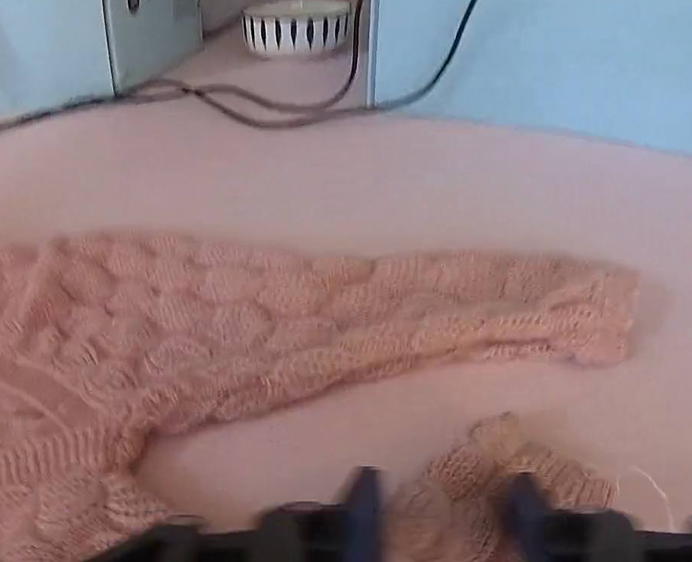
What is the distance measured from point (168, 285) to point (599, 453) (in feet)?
0.601

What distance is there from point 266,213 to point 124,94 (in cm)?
26.4

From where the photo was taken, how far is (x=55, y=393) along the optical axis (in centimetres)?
19.0

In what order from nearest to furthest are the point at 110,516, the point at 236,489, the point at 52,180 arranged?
the point at 110,516
the point at 236,489
the point at 52,180

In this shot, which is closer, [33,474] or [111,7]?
[33,474]

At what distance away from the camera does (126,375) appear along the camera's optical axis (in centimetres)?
19.7

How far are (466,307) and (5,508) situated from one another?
0.178 m

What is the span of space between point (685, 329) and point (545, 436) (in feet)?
0.334

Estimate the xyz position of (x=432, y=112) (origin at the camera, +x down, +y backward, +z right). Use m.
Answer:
(-0.124, -0.403, 0.059)

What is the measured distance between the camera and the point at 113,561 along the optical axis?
75 mm

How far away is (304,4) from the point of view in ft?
1.773

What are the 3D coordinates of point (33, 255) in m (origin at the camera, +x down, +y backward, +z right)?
(-0.017, -0.257, -0.159)

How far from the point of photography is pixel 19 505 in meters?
0.138

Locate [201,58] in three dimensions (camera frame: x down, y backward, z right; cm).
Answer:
(-22.8, -54.3, -15.4)

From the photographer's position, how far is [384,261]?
241 mm

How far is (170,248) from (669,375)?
22.6 centimetres

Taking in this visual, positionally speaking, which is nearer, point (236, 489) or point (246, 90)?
point (236, 489)

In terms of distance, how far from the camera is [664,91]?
1.163 feet

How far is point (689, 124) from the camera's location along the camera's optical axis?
1.198 ft

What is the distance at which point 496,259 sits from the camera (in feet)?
0.787

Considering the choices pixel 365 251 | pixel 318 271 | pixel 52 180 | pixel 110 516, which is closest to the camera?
pixel 110 516

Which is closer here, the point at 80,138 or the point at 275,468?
the point at 275,468

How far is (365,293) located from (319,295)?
19 mm
